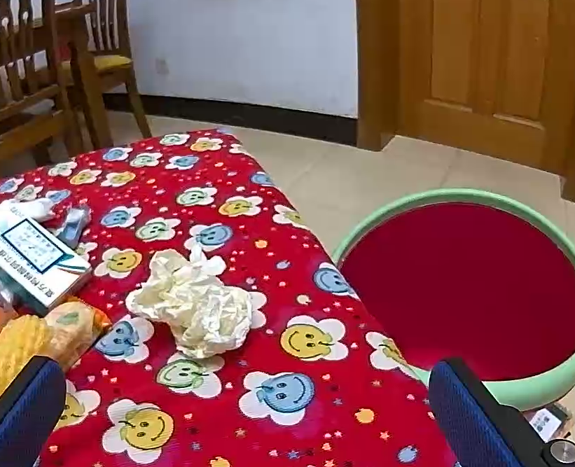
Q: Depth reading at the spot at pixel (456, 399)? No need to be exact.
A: 9cm.
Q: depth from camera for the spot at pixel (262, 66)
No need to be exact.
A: Somewhere near 184cm.
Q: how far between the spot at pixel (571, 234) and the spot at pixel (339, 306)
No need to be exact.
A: Best guess: 135cm.
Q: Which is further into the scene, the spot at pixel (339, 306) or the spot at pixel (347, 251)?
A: I'd go with the spot at pixel (347, 251).
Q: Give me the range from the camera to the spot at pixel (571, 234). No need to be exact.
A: Depth: 124cm.
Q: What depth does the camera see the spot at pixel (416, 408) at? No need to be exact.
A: Maybe 20cm.
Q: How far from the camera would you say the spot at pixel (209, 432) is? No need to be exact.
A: Estimated at 19cm.
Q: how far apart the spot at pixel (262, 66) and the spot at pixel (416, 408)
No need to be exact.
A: I get 186cm.
